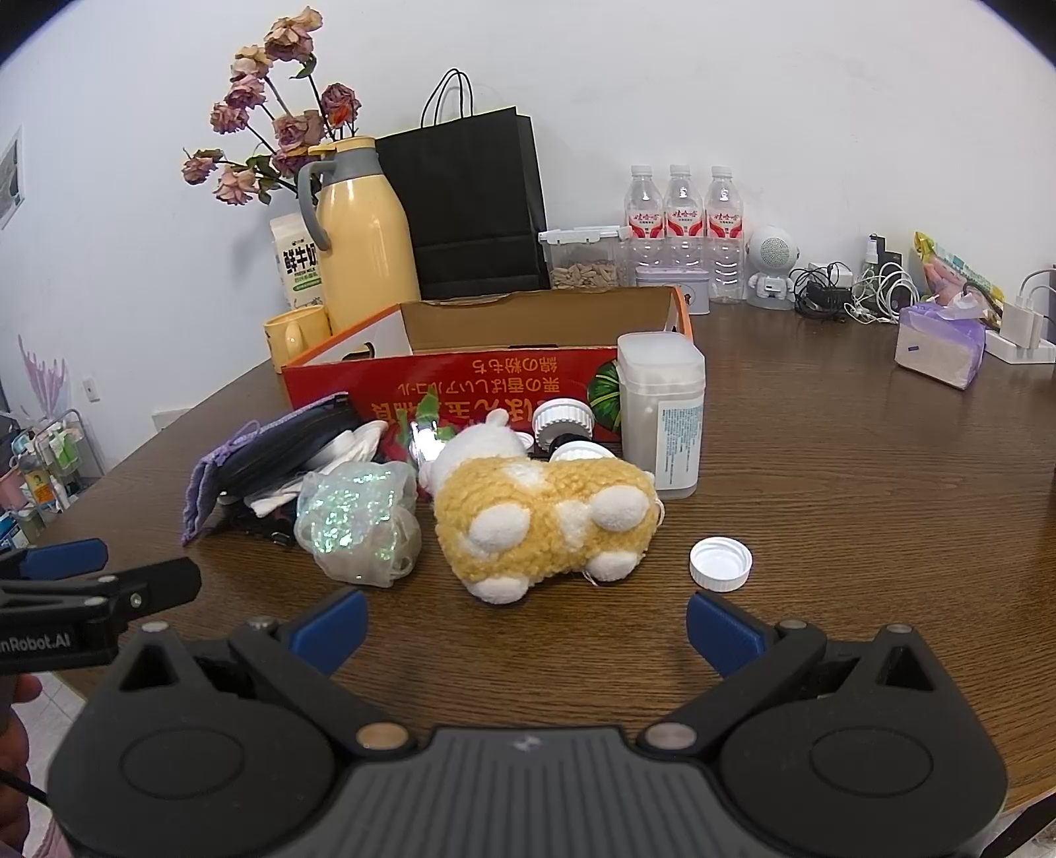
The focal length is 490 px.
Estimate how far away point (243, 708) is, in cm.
5.4
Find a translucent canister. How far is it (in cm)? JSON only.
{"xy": [661, 364], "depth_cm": 24.2}
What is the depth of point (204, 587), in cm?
24.8
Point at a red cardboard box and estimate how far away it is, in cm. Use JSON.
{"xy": [522, 350], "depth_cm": 31.5}
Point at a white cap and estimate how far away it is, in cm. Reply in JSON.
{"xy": [720, 564], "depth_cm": 21.4}
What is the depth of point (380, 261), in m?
0.592
